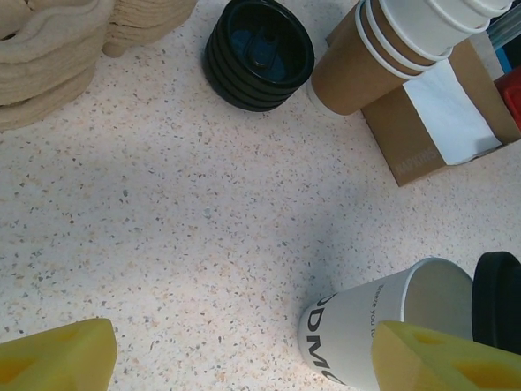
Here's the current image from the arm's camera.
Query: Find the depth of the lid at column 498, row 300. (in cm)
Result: 15.9 centimetres.
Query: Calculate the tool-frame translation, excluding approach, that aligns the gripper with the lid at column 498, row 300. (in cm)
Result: Right 11.9 centimetres / down 3.7 centimetres.
